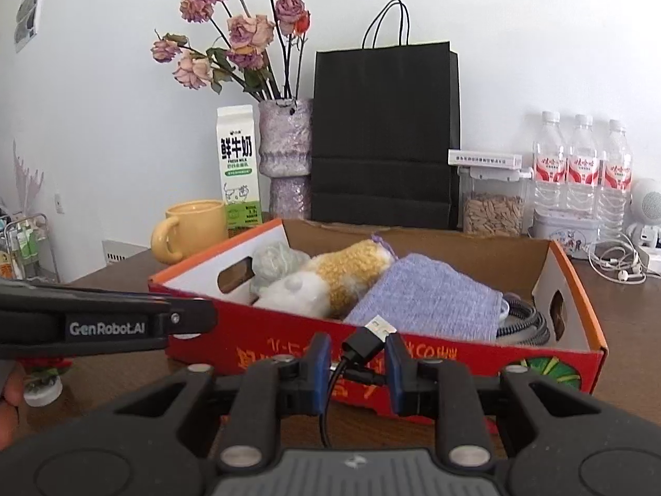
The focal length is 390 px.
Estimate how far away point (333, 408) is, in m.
0.249
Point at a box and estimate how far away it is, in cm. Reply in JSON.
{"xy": [531, 268], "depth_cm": 39.3}
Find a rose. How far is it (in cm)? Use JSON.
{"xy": [192, 72], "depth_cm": 60.0}
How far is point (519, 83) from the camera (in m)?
0.606
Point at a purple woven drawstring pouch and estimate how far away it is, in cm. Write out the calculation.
Location: (421, 296)
Edge pixels: (372, 287), (503, 307)
Span in the image = √((503 − 372)² + (307 − 287)²) = 133 px
Actual span ≈ 9.7 cm
Distance = focal length × actual span ÷ span in the image = 390 × 9.7 ÷ 133 = 28.4 cm
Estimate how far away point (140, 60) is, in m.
0.931
